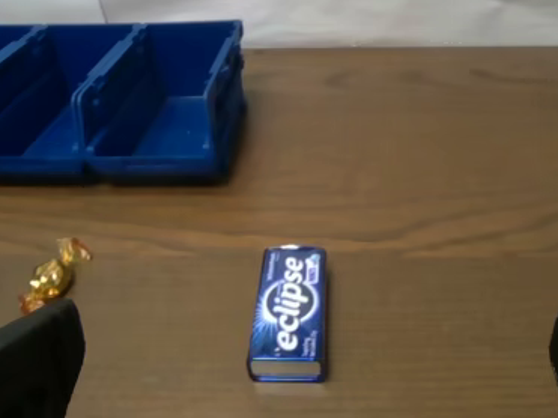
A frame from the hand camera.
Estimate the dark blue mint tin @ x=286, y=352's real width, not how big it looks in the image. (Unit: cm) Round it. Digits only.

4

